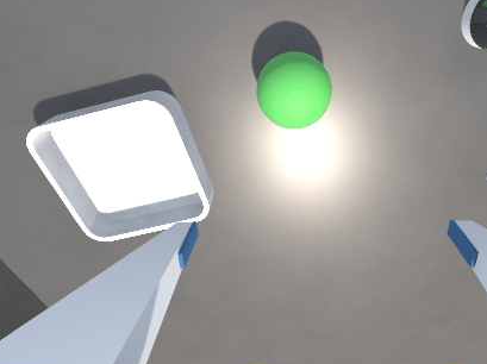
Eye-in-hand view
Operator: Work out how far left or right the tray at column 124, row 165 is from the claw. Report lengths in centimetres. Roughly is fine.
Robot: left: 19 centimetres
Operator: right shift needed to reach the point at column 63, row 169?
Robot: no
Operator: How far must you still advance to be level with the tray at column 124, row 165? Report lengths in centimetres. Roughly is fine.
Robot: 22 centimetres
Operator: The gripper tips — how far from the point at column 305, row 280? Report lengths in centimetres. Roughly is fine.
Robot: 36 centimetres
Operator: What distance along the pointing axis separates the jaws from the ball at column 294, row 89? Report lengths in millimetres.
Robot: 162 millimetres
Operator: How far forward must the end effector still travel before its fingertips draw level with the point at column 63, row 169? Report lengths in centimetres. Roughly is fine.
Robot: 20 centimetres
